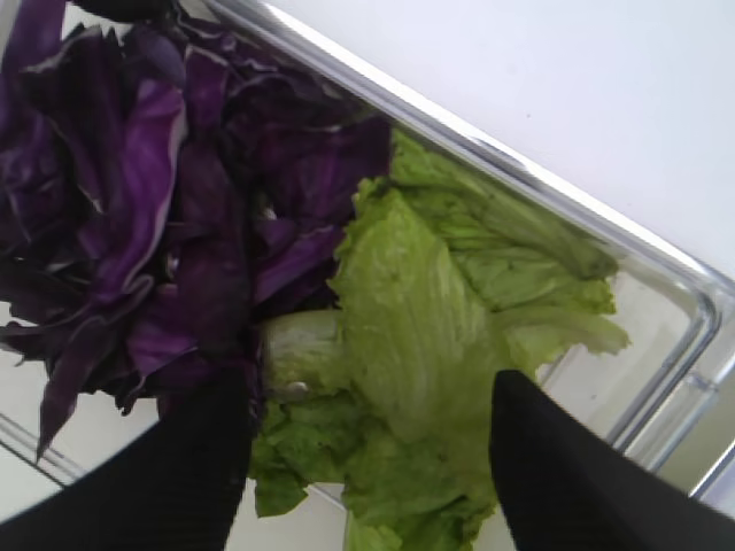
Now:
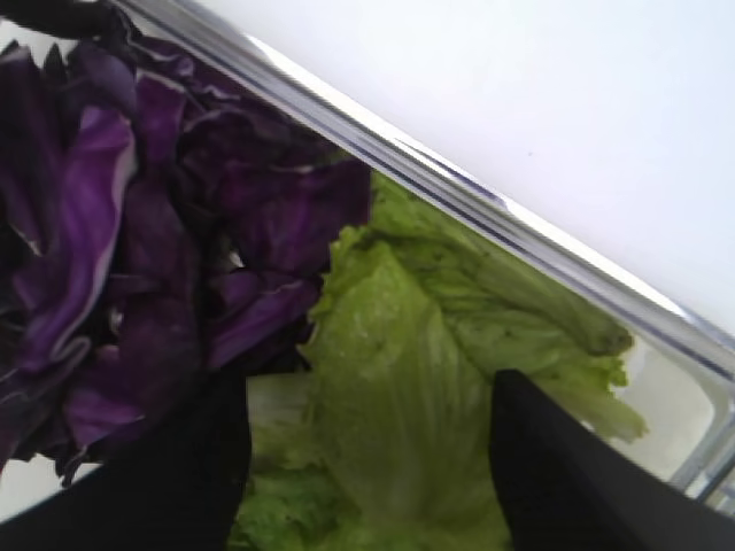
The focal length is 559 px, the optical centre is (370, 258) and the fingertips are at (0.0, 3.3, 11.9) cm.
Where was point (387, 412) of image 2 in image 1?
[408, 332]
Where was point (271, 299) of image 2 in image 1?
[307, 240]
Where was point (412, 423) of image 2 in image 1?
[430, 341]
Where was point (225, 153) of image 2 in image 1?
[264, 116]
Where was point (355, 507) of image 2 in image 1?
[380, 422]
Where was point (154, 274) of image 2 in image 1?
[205, 222]
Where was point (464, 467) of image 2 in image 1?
[474, 379]
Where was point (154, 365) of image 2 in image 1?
[208, 298]
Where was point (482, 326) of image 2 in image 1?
[488, 262]
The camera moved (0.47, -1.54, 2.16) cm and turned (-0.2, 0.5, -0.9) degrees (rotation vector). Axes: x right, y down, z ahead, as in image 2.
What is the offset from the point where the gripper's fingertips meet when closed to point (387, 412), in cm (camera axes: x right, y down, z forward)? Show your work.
Match in image 1: (408, 332)
Lens distortion: small
Corrected for the turn = (408, 332) rotated by (0.2, -0.5, 0.9) degrees = (402, 331)
Shift in y = 331 - 412 = -81 px
Pixels from centre = 331 - 258 = 73 px
Depth = (focal length * move down - pixels from centre * move ahead) / shift = (559 * (-1.54) - 73 * 2.16) / (-81) = (-860.86 - 157.68) / (-81) = -1018.54 / (-81) = 12.6 cm
Right of the camera = (x - centre x) * depth / focal length = (387 - 370) * 12.6 / 559 = 0.4 cm
Down from the camera = (y - centre y) * depth / focal length = (412 - 258) * 12.6 / 559 = 3.5 cm
From the fingertips = (right, down, depth) - fingertips = (0.4, 3.5, 12.6) - (0.0, 3.3, 11.9) = (0.4, 0.2, 0.7) cm
Between the fingers? maybe
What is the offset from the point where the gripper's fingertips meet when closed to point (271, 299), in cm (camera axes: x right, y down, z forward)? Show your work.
Match in image 1: (307, 240)
Lens distortion: small
Corrected for the turn = (307, 240) rotated by (0.2, -0.5, 0.9) degrees = (302, 237)
Shift in y = 237 - 299 = -62 px
Pixels from centre = 237 - 258 = -21 px
Depth = (focal length * move down - pixels from centre * move ahead) / shift = (559 * (-1.54) - (-21) * 2.16) / (-62) = (-860.86 - (-45.36)) / (-62) = -815.5 / (-62) = 13.2 cm
Right of the camera = (x - centre x) * depth / focal length = (271 - 370) * 13.2 / 559 = -2.3 cm
Down from the camera = (y - centre y) * depth / focal length = (299 - 258) * 13.2 / 559 = 1.0 cm
From the fingertips = (right, down, depth) - fingertips = (-2.3, 1.0, 13.2) - (0.0, 3.3, 11.9) = (-2.3, -2.3, 1.3) cm
Between the fingers? no
